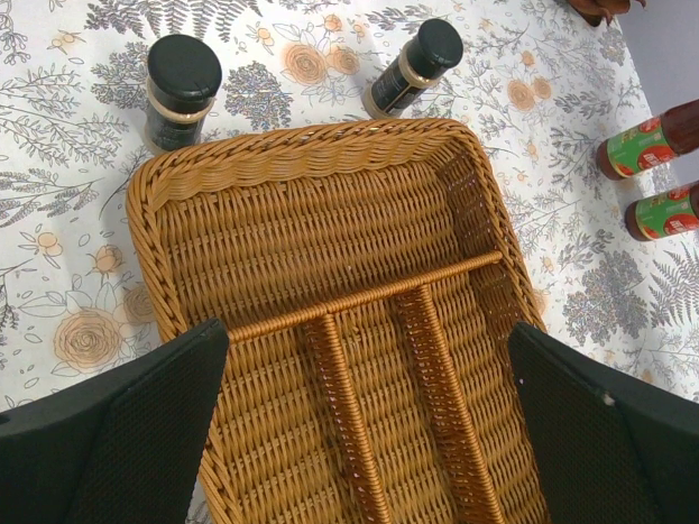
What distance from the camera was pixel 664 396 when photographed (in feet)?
0.285

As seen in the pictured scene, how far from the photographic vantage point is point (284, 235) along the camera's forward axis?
1.281 ft

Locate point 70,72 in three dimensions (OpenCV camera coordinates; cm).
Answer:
(-20.1, -13.7, 35.8)

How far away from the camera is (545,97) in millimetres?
566

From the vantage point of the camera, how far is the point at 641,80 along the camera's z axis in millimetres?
705

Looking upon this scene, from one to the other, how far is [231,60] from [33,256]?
0.709ft

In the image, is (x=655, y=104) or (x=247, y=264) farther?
(x=655, y=104)

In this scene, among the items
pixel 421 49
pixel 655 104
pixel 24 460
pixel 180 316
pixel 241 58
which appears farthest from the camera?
pixel 655 104

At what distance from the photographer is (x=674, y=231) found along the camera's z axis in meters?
0.539

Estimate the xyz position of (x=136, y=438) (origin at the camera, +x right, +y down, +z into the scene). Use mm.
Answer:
(-40, 33, 92)

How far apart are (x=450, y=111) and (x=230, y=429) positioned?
36.9 centimetres

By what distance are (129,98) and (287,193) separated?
13.6 cm

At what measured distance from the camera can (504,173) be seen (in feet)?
1.687

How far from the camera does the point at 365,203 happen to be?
0.427m

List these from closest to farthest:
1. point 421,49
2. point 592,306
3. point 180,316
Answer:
point 180,316, point 421,49, point 592,306

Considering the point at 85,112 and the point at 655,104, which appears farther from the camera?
the point at 655,104

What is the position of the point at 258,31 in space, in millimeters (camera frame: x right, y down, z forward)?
(-79, -201, 427)

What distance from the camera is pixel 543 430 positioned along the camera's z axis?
0.385 ft

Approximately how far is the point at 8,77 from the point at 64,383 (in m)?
0.212

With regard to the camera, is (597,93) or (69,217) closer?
(69,217)

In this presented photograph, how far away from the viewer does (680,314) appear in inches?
23.36

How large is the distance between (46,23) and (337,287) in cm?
28.7

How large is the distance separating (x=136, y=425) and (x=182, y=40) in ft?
0.850
